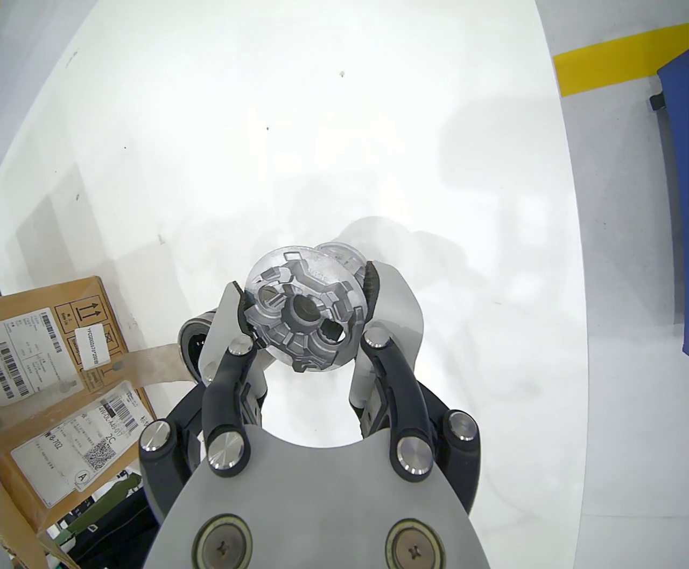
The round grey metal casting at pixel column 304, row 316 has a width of 2.0 inches.
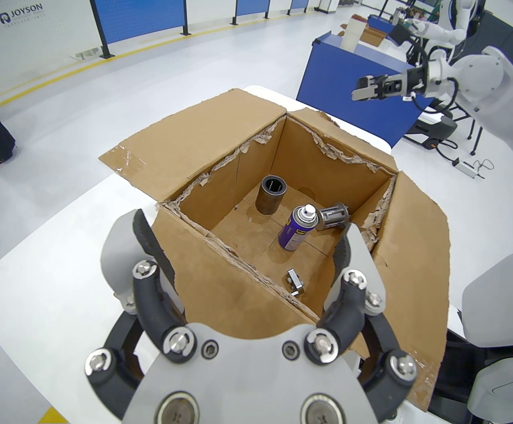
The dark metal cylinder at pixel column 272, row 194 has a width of 1.9 inches.
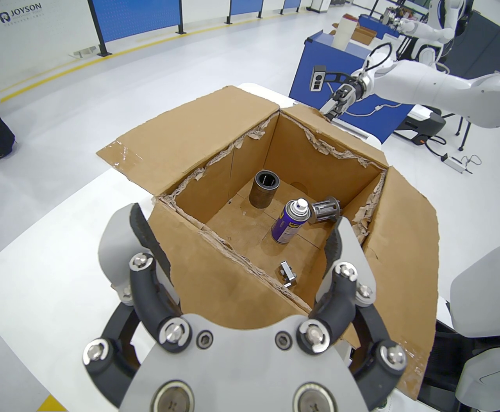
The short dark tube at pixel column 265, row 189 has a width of 1.9 inches.
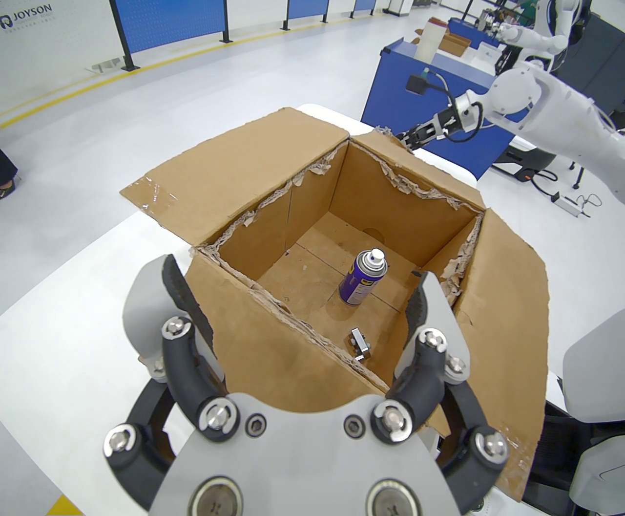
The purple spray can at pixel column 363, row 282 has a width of 1.6 inches.
